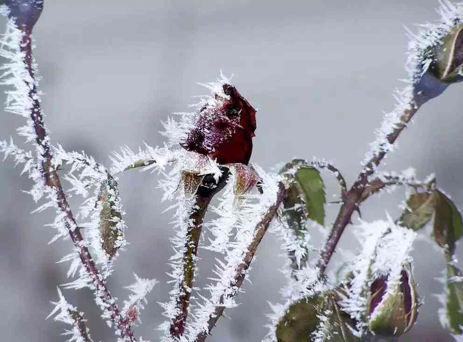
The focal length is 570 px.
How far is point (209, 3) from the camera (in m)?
0.239
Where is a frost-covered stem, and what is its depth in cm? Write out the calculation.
Position in the image: (360, 188)
Edges: (317, 266), (413, 99)
Apparent span = √((413 − 317)² + (266 − 99)²) = 193 px
Real span ≈ 6.0 cm
Distance = focal length × real span ÷ apparent span = 570 × 6.0 ÷ 193 = 17.7 cm
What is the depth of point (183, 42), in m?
0.248
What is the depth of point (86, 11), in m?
0.251
